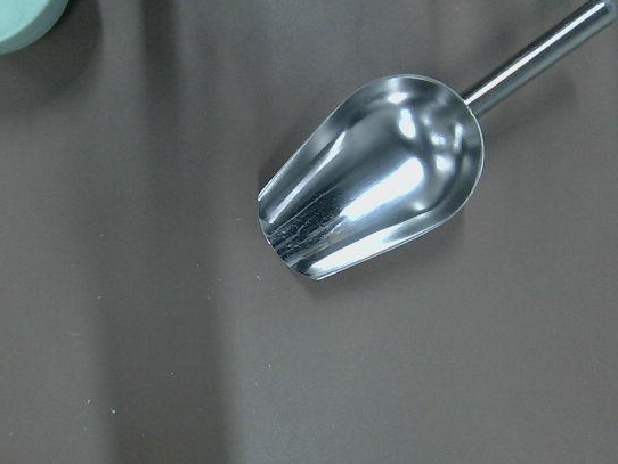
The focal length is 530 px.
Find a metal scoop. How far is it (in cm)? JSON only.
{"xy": [379, 178], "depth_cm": 34.2}
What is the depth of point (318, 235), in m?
0.35
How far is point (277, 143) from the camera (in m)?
0.37
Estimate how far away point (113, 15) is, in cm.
37.3
